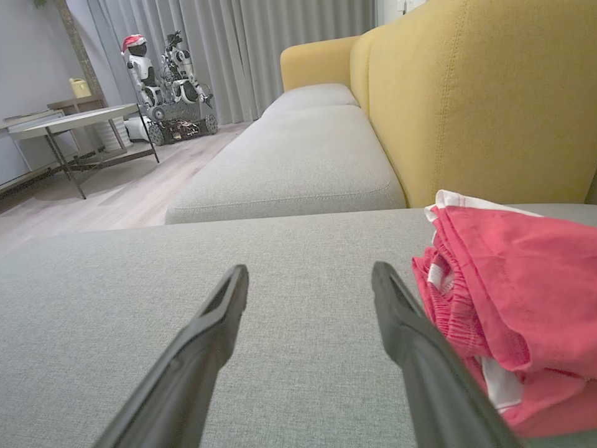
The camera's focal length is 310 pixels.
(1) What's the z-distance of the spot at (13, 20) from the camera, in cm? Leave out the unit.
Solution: 253.1
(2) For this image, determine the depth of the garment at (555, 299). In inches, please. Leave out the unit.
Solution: 7.0
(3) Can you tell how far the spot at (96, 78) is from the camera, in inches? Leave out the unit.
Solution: 122.4
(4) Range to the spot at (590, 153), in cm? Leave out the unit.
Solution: 50.3
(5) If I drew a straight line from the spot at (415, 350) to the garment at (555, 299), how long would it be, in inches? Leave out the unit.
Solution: 6.5
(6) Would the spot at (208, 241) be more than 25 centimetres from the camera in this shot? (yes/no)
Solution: yes
